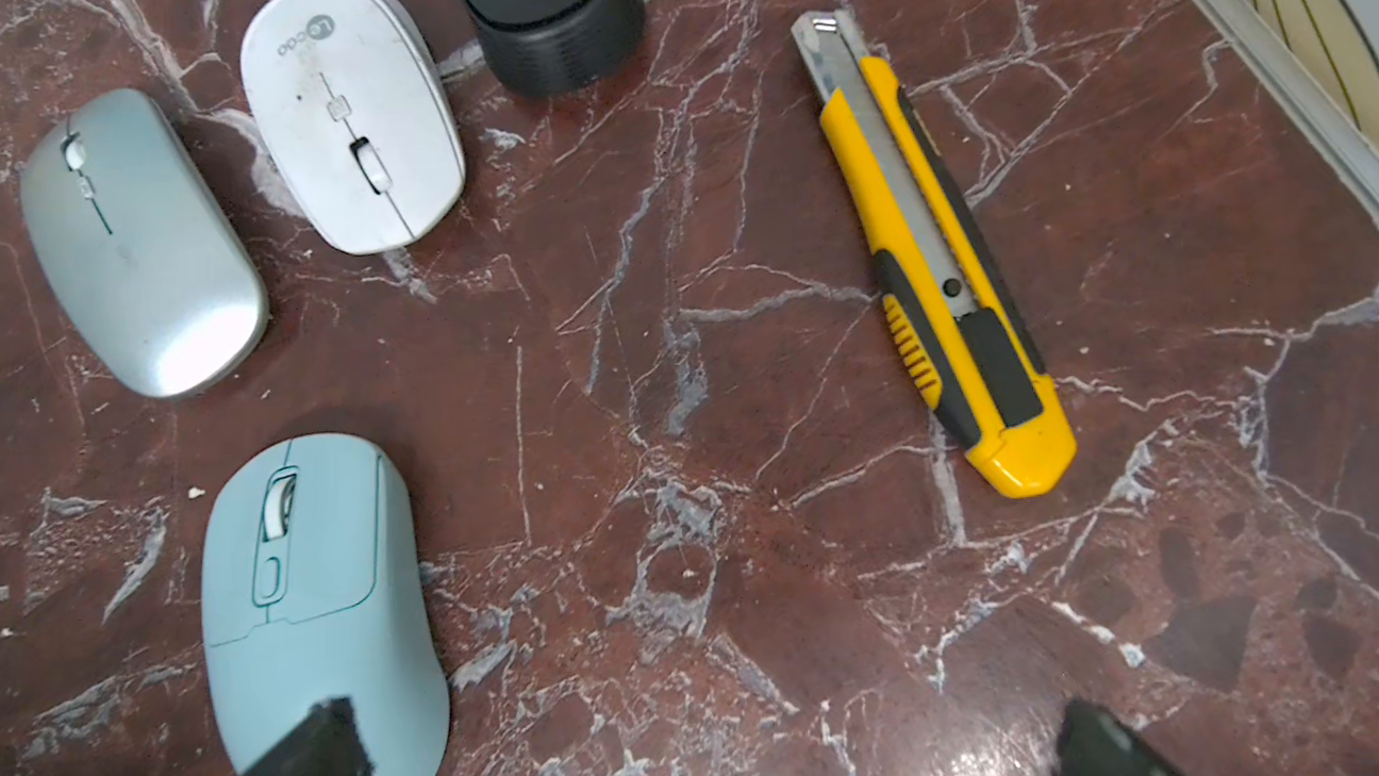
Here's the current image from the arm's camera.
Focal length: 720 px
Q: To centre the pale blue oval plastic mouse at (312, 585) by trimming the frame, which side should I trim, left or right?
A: Right.
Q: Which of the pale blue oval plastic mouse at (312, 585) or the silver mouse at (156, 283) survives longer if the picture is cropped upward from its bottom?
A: The silver mouse.
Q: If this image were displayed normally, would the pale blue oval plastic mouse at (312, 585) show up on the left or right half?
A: Left.
